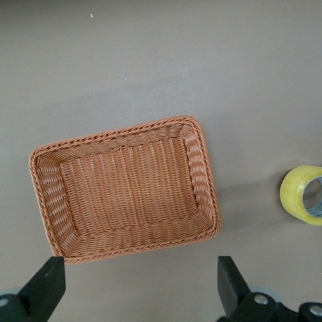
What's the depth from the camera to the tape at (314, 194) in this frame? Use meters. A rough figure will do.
Approximately 0.55 m.
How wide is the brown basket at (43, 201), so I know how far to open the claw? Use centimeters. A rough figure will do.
Approximately 24 cm.
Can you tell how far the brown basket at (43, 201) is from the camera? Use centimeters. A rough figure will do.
Approximately 51 cm.
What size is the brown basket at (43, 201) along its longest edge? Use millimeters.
Approximately 340 mm.
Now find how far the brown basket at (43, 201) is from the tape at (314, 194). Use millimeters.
Approximately 559 mm.
